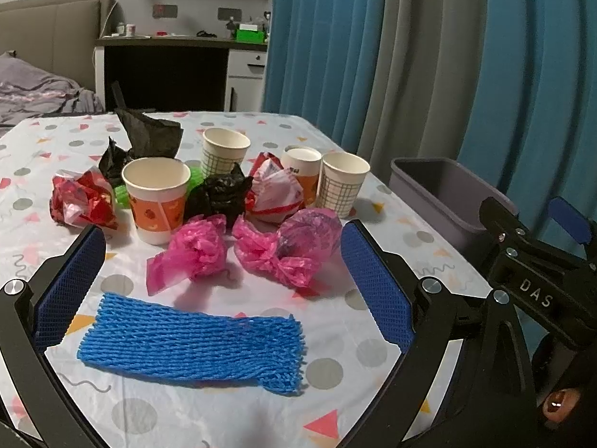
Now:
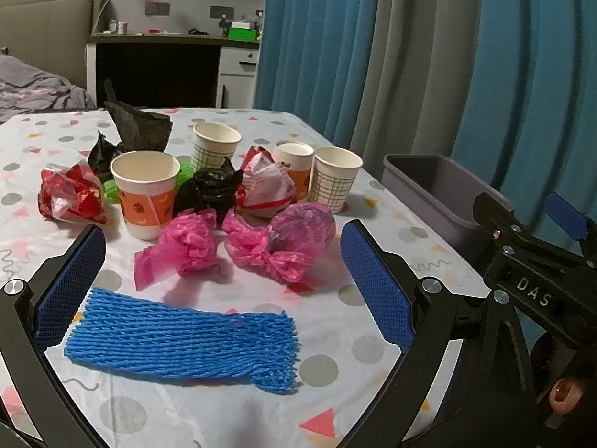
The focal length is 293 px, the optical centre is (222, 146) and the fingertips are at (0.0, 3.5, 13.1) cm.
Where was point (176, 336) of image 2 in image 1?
[186, 339]
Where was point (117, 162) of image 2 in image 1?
[128, 169]
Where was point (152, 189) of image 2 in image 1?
[163, 196]
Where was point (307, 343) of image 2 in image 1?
[313, 346]
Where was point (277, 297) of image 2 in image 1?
[285, 302]
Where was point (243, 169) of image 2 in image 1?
[253, 175]
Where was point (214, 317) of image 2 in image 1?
[223, 321]
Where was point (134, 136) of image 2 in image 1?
[144, 143]
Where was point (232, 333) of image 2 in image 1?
[241, 337]
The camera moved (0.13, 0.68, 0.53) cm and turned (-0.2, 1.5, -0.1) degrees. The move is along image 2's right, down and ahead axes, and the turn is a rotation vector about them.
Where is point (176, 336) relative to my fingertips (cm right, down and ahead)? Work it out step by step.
Match in image 1: (186, 339)
Lens distortion: too large to triangulate
Depth by eye: about 19.0 cm
Right of the camera: about -3.6 cm
Down from the camera: about 14.7 cm
Offset = (right, down, depth) - fingertips = (-3.6, 14.7, 19.0) - (0.0, 3.5, 13.1) = (-3.6, 11.2, 5.9) cm
Between the fingers? no
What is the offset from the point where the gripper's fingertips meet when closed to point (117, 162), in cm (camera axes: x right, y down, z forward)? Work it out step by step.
Match in image 1: (128, 169)
Lens distortion: small
Corrected for the turn = (128, 169) rotated by (0.2, -1.5, 0.1) degrees = (119, 168)
Shift in y = 168 - 162 = 6 px, too small to triangulate
Depth by eye: about 30.3 cm
Right of the camera: about -11.4 cm
Down from the camera: about 1.8 cm
Offset = (right, down, depth) - fingertips = (-11.4, 1.8, 30.3) - (0.0, 3.5, 13.1) = (-11.4, -1.7, 17.2) cm
Between the fingers? no
